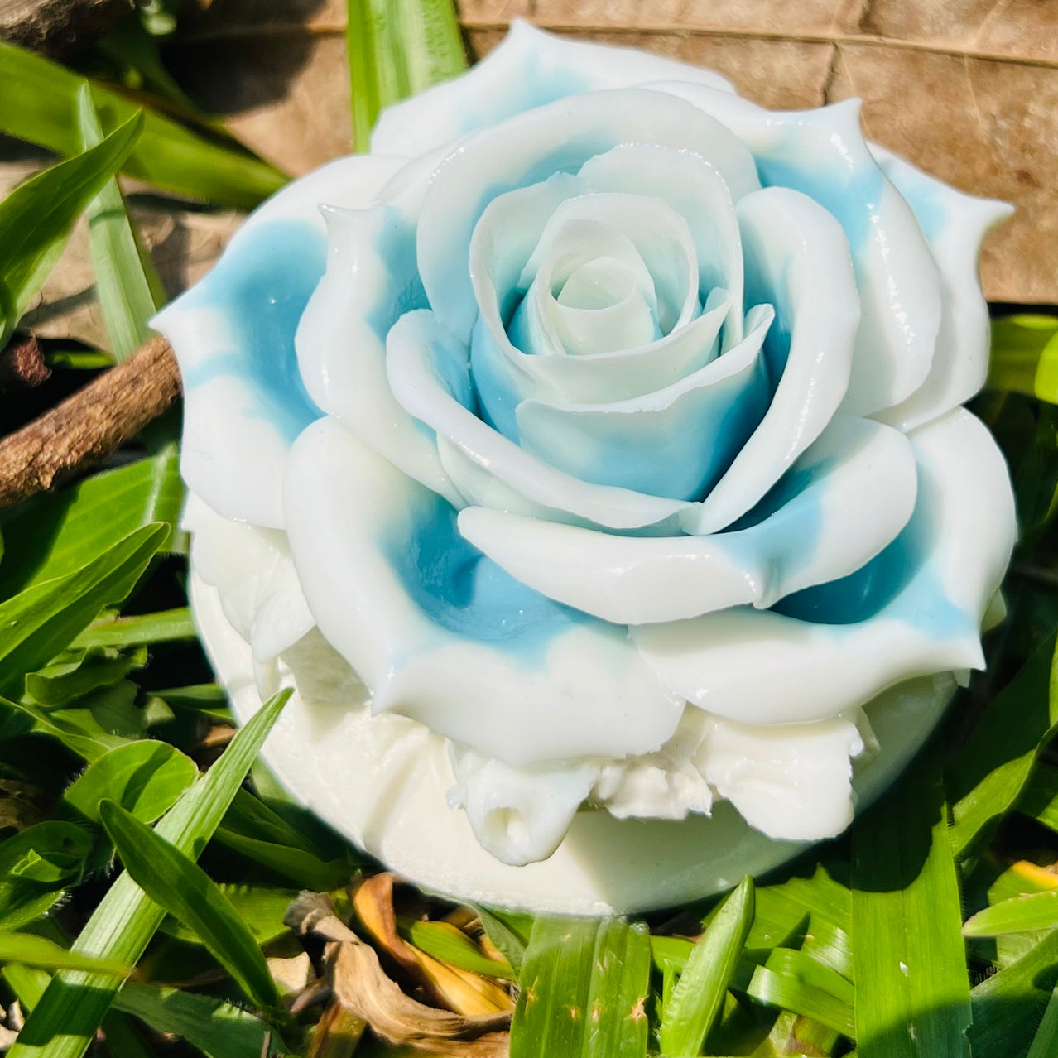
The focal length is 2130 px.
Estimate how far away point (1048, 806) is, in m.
0.188
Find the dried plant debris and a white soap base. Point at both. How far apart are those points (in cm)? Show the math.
Dried plant debris: at (390, 995), depth: about 18.0 cm
White soap base: at (439, 839), depth: about 17.4 cm
Gap across the image: about 1.5 cm
Depth gap = 18.0 - 17.4 = 0.6 cm
Total distance = sqrt(gap across the image^2 + depth gap^2) = sqrt(1.5^2 + 0.6^2) = 1.6 cm
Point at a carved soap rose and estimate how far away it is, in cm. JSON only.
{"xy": [592, 477], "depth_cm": 15.8}
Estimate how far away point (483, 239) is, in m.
0.160
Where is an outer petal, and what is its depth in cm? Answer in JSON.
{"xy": [726, 563], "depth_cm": 14.9}
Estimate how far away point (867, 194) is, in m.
0.168
